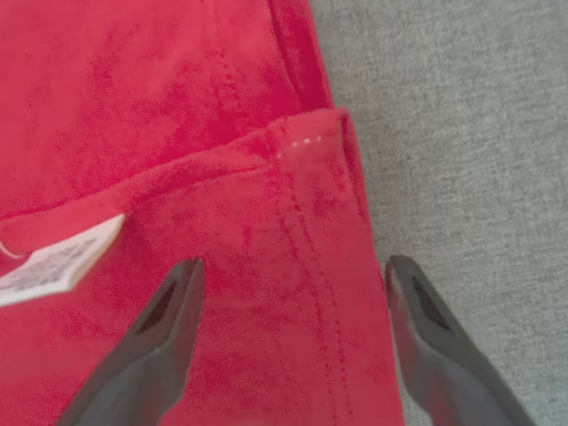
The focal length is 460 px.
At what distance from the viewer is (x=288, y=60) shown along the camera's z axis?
0.377 ft

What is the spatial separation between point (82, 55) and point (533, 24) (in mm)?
110

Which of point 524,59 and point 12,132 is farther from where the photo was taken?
point 12,132

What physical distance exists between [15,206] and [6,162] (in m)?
0.012

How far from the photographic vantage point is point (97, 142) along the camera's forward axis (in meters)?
0.126

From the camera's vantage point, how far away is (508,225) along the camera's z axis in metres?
0.107

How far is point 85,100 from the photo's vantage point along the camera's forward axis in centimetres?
12.6

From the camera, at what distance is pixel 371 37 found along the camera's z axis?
11.1cm

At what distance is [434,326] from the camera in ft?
0.273

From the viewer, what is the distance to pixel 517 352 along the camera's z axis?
0.357 ft

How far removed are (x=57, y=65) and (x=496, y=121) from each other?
0.364ft

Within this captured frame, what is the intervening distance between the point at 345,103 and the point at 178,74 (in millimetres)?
43

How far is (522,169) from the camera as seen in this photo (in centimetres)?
10.6

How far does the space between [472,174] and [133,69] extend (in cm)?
8.8

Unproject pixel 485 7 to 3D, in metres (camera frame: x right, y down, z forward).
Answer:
(0.046, -0.047, 0.107)

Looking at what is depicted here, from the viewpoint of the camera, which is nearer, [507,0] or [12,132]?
[507,0]

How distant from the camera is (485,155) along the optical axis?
4.21 inches

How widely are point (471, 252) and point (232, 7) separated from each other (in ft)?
0.271

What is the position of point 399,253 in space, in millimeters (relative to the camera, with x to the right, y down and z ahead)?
(28, 10, 110)

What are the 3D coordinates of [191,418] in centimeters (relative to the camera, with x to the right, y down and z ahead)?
(-2.6, 5.8, 12.7)
